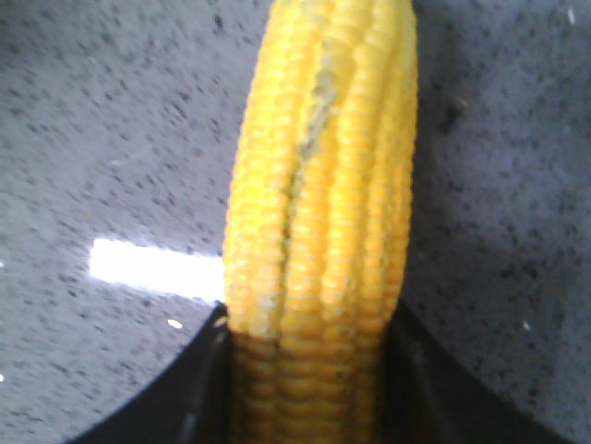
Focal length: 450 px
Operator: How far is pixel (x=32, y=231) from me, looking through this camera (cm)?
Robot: 17.2 cm
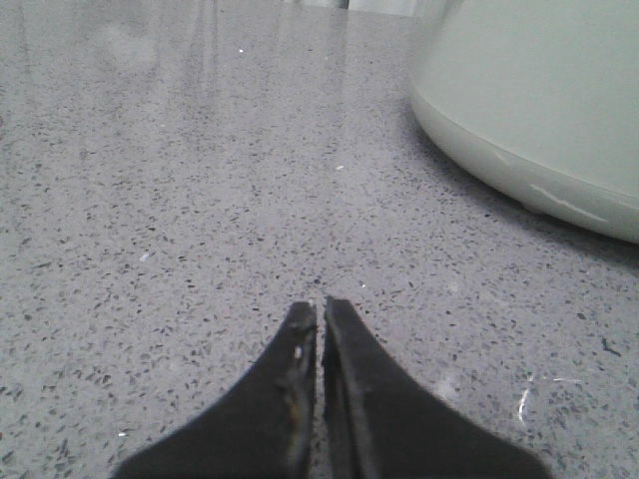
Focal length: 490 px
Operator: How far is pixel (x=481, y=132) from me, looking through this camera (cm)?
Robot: 23.3 cm
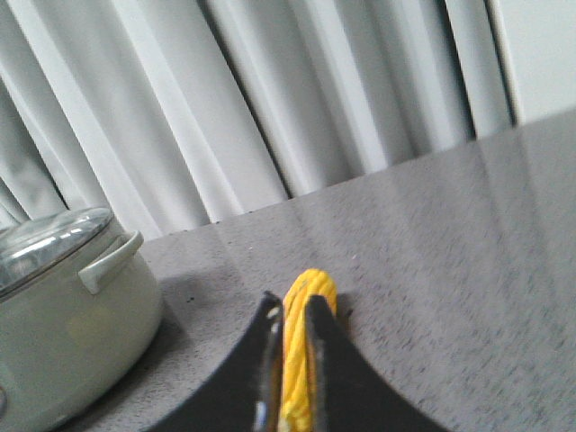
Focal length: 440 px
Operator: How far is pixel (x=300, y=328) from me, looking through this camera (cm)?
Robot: 31.7 cm
